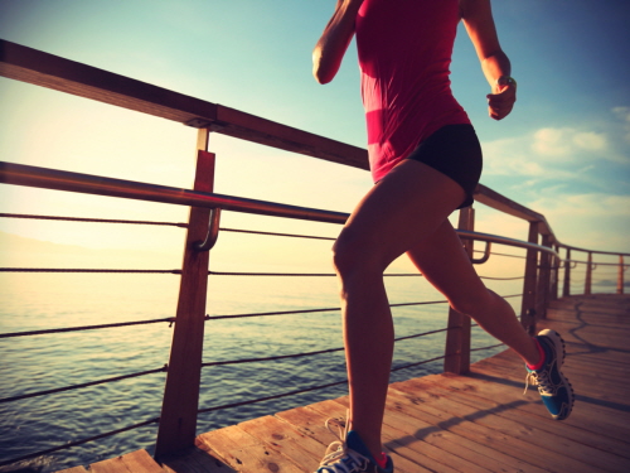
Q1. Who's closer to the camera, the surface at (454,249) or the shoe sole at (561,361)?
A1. the surface at (454,249)

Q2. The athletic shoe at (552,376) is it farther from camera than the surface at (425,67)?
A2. yes

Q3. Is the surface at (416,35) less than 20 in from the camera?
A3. no

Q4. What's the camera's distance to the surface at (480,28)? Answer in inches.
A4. 44.7 in

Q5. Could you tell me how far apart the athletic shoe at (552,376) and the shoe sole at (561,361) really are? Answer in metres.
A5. 0.075 m

